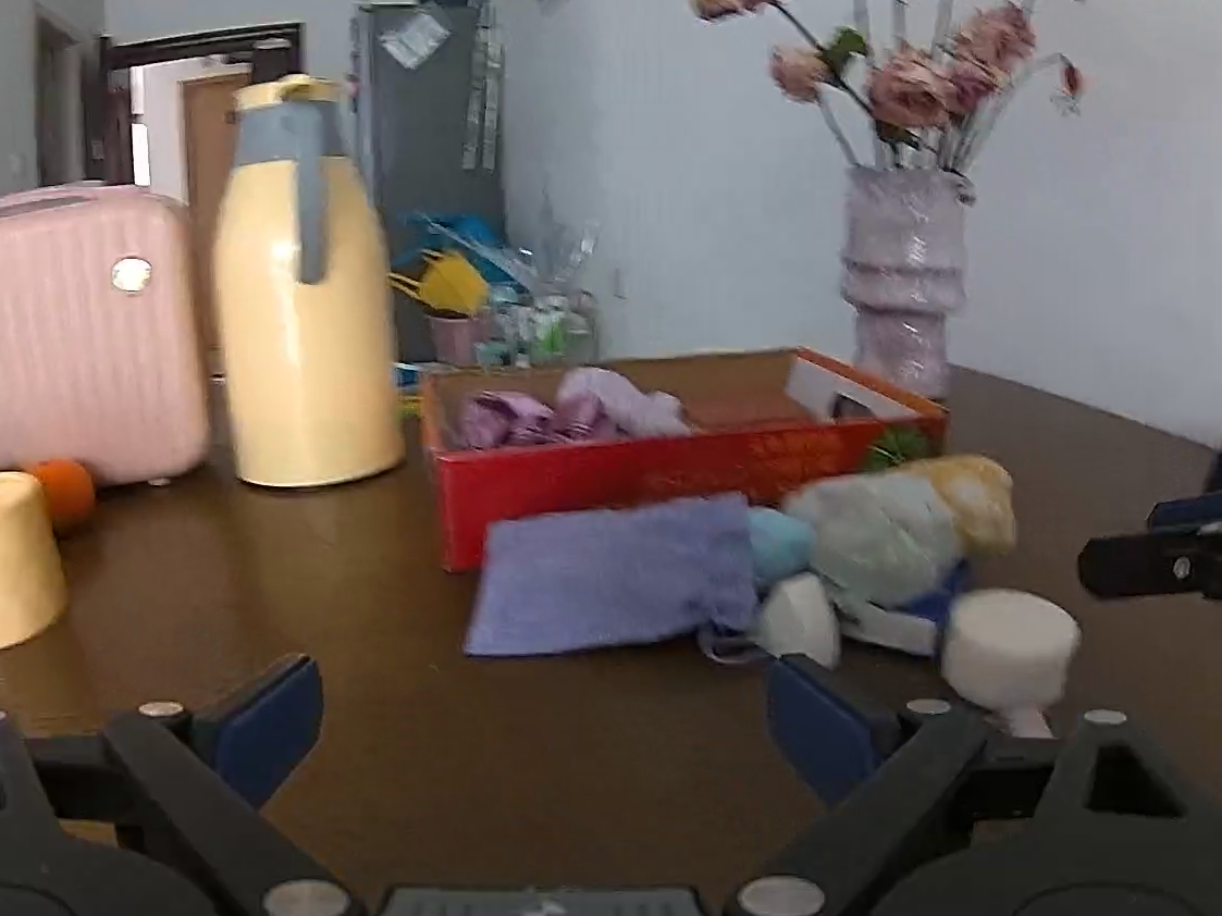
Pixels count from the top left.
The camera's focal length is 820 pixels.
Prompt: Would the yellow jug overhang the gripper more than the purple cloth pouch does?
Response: yes

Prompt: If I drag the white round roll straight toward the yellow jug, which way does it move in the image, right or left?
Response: left

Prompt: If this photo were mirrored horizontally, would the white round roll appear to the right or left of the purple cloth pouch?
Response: left

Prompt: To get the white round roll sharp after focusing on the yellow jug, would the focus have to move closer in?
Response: yes

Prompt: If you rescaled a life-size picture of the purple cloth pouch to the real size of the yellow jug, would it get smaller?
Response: no

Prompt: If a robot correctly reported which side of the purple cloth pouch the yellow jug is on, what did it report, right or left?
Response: left

